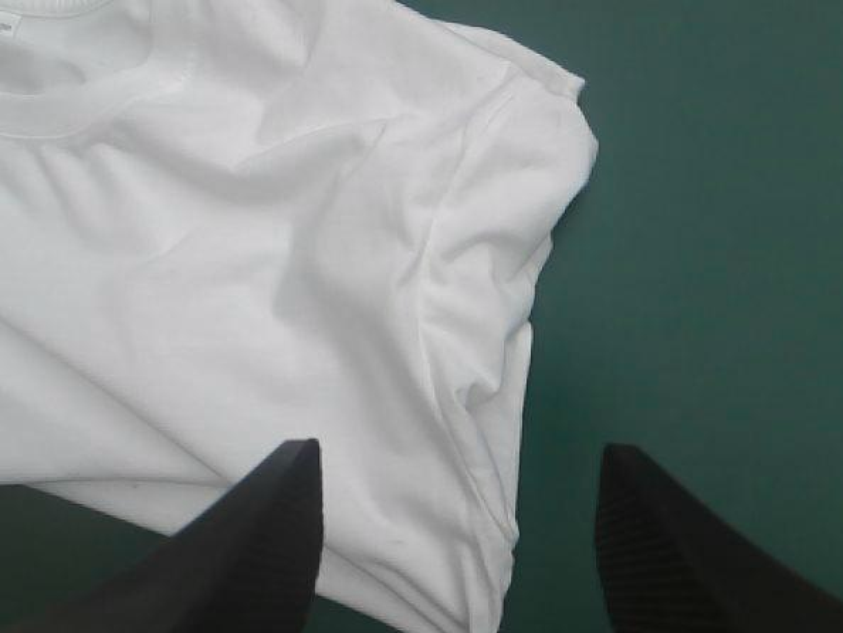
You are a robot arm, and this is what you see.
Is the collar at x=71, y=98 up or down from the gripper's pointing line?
Up
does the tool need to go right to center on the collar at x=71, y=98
No
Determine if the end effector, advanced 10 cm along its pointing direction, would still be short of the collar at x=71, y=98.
Yes
